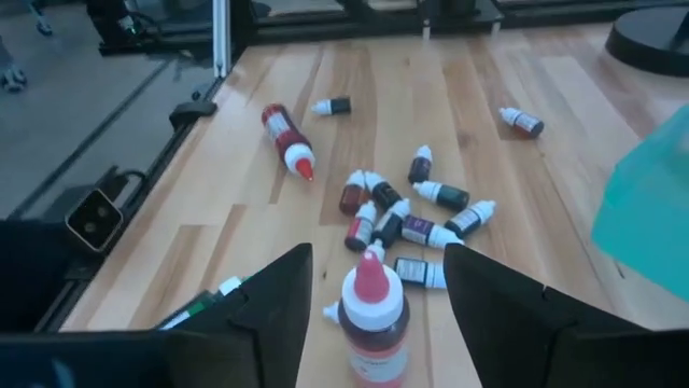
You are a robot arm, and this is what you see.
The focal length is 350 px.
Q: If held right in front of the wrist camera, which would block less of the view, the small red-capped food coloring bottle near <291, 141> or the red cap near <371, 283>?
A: the red cap
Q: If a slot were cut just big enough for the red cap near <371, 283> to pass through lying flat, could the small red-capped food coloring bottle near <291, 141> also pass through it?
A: no
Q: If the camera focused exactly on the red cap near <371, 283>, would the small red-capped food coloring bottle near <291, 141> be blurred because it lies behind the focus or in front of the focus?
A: behind the focus
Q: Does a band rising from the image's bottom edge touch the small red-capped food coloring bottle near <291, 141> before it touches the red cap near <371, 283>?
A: no
